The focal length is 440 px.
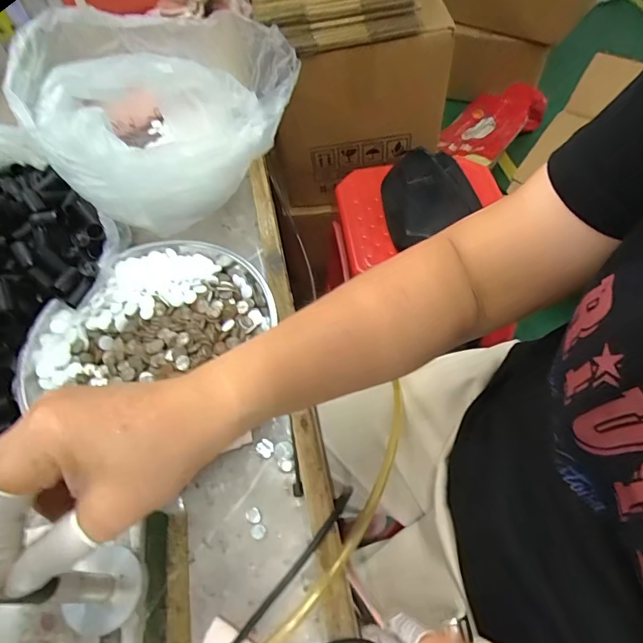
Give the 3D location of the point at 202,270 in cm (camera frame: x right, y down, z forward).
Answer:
(-12.4, -5.3, 46.3)

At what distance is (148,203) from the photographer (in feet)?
1.50

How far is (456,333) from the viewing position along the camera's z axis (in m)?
0.31

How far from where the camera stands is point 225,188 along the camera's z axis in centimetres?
49.9

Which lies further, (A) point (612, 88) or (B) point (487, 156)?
(B) point (487, 156)

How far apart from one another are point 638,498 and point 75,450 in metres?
0.25

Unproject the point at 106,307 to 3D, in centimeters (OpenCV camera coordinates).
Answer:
(-20.6, -1.3, 42.6)

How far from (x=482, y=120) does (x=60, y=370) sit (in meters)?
1.50

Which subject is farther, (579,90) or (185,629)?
(579,90)

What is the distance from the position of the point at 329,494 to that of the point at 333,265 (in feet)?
2.57

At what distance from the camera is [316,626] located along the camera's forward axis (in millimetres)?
304

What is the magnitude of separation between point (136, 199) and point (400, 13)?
0.52m

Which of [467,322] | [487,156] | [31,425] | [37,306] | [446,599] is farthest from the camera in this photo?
[487,156]

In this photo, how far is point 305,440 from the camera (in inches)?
13.93

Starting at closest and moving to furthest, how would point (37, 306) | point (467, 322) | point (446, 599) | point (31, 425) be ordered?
point (31, 425)
point (467, 322)
point (446, 599)
point (37, 306)

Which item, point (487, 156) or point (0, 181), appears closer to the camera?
point (0, 181)

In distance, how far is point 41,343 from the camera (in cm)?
41.1

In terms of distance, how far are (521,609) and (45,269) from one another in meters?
0.48

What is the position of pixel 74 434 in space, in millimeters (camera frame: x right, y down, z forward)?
(-105, 48, 188)

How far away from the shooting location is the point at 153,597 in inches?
11.95

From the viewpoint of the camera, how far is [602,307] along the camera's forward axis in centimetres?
22.3

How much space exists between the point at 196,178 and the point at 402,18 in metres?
0.47

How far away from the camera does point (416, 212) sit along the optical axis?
70.4 cm
